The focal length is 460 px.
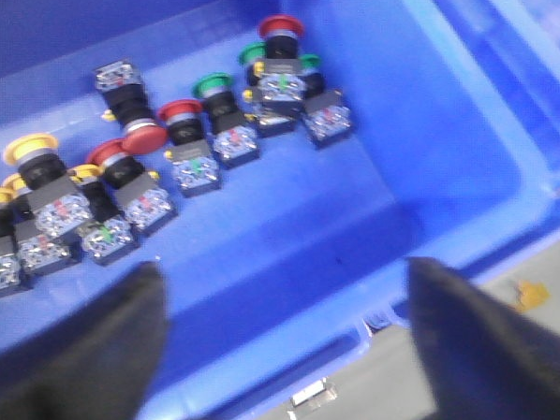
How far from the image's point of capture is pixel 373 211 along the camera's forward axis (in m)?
0.392

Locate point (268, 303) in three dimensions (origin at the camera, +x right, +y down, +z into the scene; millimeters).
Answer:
(-9, 74, 370)

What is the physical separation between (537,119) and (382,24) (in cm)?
11.6

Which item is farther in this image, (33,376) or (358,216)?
(358,216)

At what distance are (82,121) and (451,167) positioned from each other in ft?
1.007

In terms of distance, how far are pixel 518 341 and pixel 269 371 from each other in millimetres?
148

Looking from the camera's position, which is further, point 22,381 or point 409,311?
point 409,311

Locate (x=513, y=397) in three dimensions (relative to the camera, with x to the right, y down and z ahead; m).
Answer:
(0.036, 0.029, 0.073)

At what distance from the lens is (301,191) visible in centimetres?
39.6

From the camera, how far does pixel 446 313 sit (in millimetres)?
93

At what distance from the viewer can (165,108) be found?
14.90 inches

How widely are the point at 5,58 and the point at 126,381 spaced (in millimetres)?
390

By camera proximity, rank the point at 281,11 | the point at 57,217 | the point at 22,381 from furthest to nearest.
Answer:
the point at 281,11 → the point at 57,217 → the point at 22,381

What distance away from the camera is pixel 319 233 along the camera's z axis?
15.22 inches

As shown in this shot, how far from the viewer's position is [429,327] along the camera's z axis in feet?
0.324

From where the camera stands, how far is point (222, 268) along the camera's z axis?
376 mm

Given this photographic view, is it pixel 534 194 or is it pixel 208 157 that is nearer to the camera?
pixel 534 194

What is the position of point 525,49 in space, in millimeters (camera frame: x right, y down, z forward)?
(146, -96, 269)

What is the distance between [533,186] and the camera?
236mm

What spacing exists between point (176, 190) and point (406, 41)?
21.7cm

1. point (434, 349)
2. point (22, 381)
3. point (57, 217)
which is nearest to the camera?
point (22, 381)

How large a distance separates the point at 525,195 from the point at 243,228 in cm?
21.8

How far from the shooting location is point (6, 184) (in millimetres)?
357
